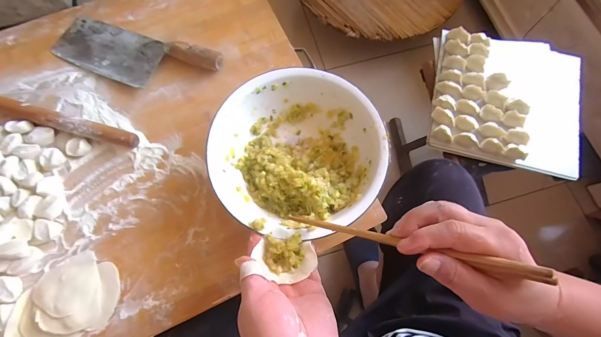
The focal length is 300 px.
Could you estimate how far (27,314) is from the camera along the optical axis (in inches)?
14.35

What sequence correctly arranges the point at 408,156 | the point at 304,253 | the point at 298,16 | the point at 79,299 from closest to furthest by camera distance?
the point at 304,253 → the point at 79,299 → the point at 408,156 → the point at 298,16

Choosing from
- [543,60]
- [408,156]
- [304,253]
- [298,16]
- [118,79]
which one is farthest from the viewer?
[298,16]

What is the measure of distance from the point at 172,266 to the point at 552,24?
46.30 inches

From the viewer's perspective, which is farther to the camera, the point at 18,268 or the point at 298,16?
the point at 298,16

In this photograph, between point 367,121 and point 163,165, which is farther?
point 163,165

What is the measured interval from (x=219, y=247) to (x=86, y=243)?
17.9 centimetres

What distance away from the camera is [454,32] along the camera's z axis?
67.2 cm

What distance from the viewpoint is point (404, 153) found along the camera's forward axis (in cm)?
95.3

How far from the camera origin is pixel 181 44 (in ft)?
1.512

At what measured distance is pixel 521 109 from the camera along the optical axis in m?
0.618

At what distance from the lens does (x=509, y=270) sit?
225mm

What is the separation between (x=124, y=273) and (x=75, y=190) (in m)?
0.142

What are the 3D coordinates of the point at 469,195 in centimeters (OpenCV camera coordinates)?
(27.1, 4.4, 47.6)

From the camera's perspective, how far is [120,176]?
1.407 feet

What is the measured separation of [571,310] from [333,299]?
0.631 m

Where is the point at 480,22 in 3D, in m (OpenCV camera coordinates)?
(0.650, -0.525, 1.066)

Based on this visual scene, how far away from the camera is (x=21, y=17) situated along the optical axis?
94.4 cm

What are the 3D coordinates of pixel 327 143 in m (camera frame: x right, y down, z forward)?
(0.041, -0.038, 0.439)

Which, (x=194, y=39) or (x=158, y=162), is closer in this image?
(x=158, y=162)

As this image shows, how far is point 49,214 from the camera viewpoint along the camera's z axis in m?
0.403

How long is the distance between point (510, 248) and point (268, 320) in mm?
199

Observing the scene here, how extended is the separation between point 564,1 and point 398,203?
851mm
